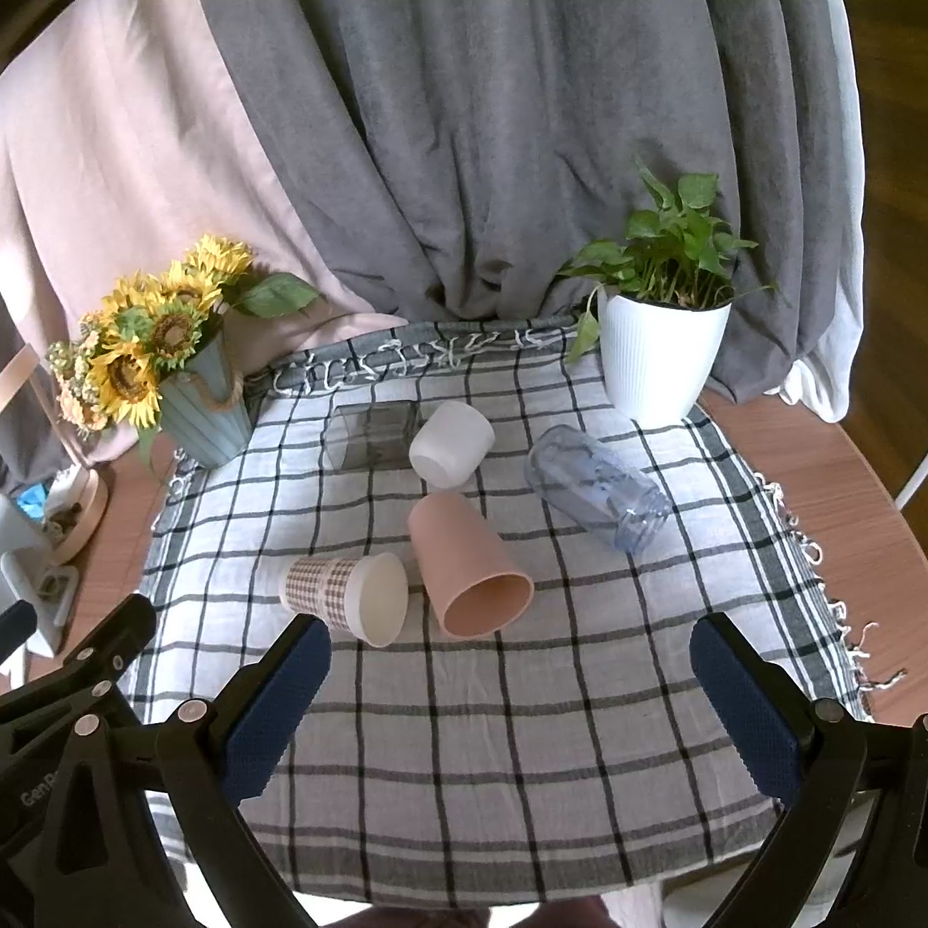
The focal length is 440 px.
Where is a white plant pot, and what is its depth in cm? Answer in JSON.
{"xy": [660, 350], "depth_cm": 38.9}
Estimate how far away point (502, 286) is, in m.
0.50
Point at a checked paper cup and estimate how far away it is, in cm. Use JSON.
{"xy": [346, 594], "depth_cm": 29.5}
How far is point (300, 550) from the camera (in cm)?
39.9
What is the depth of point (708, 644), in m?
0.10
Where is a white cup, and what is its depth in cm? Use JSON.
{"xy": [450, 442], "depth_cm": 40.1}
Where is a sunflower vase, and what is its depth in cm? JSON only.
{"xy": [203, 410], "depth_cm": 42.2}
